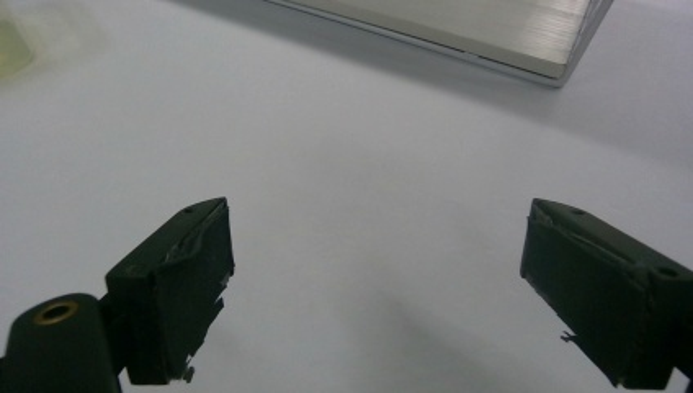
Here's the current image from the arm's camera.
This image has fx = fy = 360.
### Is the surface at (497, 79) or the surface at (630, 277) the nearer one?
Going with the surface at (630, 277).

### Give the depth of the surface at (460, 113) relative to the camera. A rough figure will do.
It's roughly 21 centimetres from the lens.

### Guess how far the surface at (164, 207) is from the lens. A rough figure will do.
Around 17 centimetres.

